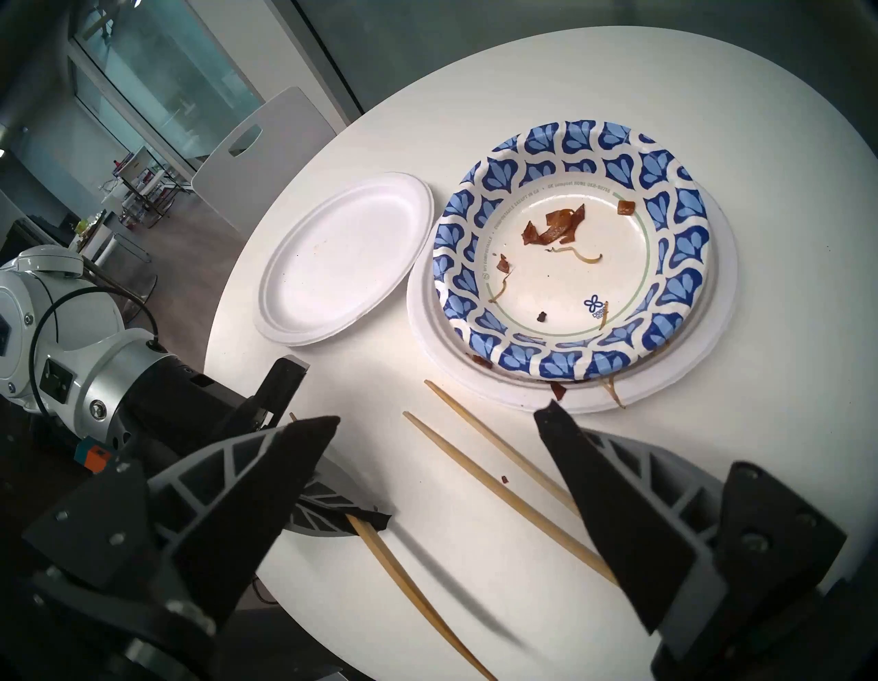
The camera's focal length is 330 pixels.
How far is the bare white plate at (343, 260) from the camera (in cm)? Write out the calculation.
Real size ~ 25.3 cm
Opposite edges: (258, 329), (428, 187)
Size in the image = sqrt((428 - 258)**2 + (329 - 187)**2) = 222 px
Depth = focal length * real size / size in the image = 330 * 25.3 / 222 = 37.6 cm
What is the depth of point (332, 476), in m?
0.22
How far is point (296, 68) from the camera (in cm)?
99.4
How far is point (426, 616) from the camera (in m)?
0.18
